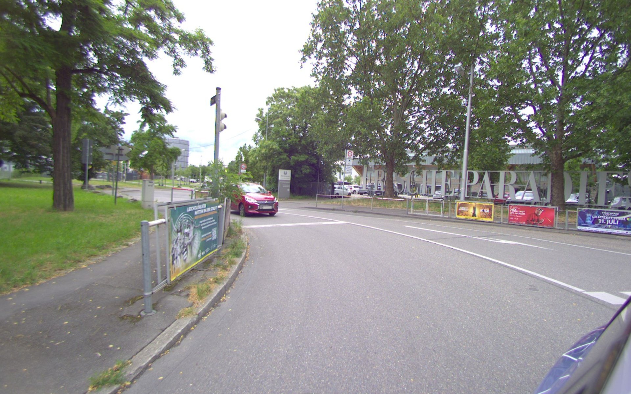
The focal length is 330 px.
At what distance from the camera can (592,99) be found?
14.6m

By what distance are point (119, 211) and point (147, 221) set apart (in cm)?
853

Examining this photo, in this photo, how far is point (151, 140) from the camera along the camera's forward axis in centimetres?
5591

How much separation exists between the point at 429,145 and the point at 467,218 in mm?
13281

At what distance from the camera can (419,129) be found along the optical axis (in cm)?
2496

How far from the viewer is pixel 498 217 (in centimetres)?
1811

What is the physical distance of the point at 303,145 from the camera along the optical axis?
3811cm

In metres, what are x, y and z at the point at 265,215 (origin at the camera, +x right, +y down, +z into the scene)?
(-2.01, 0.95, 14.40)

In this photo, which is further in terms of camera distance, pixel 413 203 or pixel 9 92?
pixel 413 203

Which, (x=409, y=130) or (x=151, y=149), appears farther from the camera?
(x=151, y=149)

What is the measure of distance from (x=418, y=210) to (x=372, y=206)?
2990 mm

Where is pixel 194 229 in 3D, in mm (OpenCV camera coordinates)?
(-1716, 510, 4778)

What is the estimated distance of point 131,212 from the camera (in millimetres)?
10454

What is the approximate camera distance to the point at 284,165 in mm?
42831

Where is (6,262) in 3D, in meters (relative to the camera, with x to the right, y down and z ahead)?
(-3.96, 0.87, 4.24)

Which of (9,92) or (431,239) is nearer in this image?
(431,239)

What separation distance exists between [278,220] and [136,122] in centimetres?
5479

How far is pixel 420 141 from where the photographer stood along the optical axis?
2497 cm

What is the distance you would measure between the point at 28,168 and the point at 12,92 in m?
18.1

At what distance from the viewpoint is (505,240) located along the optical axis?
9.19 meters

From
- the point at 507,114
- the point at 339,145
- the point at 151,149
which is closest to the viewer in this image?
the point at 507,114

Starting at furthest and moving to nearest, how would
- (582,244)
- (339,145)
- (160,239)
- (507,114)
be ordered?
(339,145)
(507,114)
(582,244)
(160,239)

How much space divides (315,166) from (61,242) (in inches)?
1599
